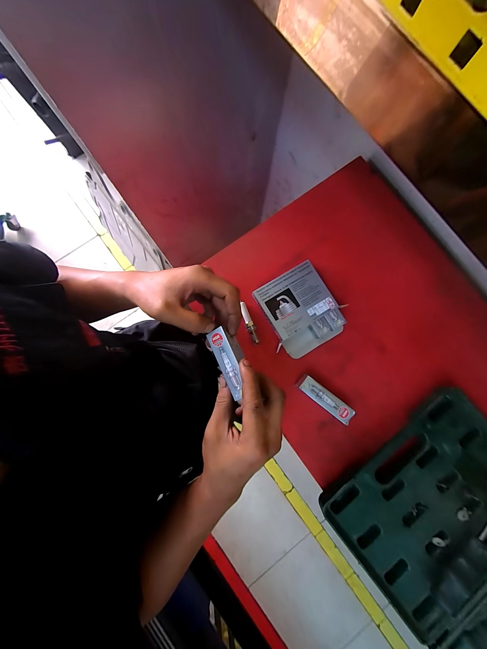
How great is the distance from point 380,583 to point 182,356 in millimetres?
430

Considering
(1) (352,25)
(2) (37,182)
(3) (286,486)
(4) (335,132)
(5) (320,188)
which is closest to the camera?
(1) (352,25)

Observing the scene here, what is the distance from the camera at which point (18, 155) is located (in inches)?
61.39

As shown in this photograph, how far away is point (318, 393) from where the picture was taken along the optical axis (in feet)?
1.072

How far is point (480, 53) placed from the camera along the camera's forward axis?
4.12 inches

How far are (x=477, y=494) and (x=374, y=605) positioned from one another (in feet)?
5.842

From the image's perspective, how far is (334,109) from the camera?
16.22 inches

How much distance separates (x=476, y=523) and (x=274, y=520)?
4.886 feet

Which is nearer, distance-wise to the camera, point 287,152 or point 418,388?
point 418,388

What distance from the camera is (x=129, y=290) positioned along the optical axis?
0.266 meters

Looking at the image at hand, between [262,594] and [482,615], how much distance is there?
1647 millimetres

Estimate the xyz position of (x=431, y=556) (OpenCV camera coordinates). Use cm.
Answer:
(25.7, 31.7, 30.2)

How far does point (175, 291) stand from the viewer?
241mm

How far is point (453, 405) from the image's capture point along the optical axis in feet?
1.089

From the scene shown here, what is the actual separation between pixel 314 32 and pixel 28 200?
242.6 centimetres

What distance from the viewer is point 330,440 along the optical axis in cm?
33.8

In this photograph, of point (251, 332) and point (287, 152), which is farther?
point (287, 152)

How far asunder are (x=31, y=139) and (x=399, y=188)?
2.287 metres

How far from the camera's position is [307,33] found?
164 millimetres

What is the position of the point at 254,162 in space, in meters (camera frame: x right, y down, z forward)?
(0.029, -0.435, 0.593)

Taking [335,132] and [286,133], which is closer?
[335,132]

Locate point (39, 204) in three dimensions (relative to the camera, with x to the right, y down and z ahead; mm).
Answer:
(-1568, -921, 1701)

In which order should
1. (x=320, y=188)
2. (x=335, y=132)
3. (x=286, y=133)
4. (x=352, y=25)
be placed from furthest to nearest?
(x=286, y=133) → (x=335, y=132) → (x=320, y=188) → (x=352, y=25)
